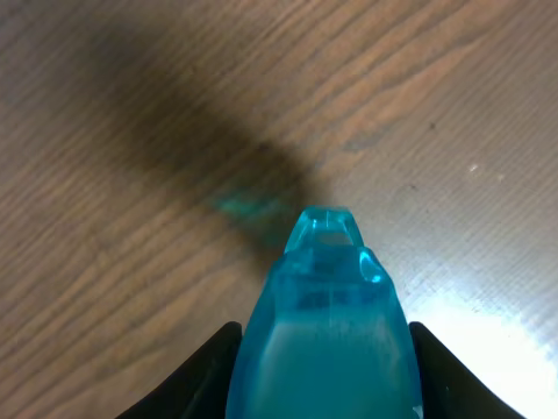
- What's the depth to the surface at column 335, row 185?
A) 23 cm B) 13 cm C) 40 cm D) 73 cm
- A)
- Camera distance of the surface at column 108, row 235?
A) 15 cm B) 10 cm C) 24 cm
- C)
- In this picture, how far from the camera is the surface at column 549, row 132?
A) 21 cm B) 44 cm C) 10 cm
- A)
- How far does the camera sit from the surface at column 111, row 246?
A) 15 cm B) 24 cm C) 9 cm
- B)
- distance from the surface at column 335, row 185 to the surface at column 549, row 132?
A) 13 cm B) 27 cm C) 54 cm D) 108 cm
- A)
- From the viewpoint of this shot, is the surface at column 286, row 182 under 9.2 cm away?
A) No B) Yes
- A)
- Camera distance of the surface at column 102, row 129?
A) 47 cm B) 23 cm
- B)
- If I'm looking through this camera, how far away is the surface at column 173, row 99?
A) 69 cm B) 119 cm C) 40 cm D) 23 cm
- D)
